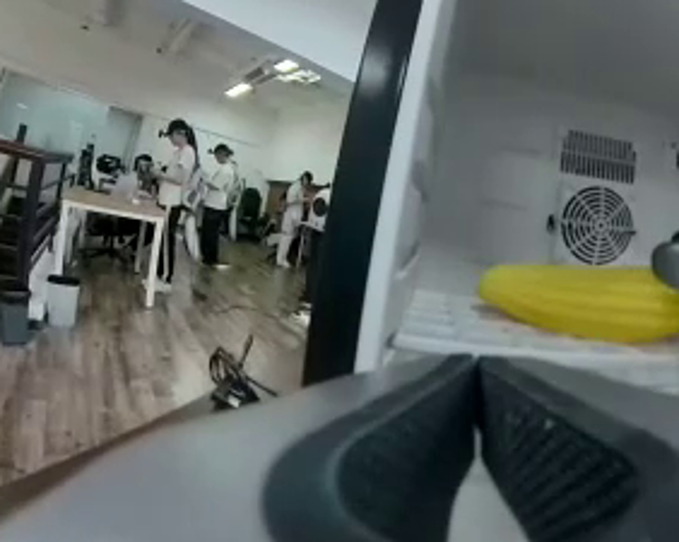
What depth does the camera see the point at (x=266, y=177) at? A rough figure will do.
Looks like 495 cm.
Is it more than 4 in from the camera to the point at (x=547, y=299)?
yes
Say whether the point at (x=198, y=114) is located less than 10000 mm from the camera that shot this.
yes
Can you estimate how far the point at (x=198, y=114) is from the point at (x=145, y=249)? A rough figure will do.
It's about 193 cm.
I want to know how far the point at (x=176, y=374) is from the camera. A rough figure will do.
Approximately 209 cm.
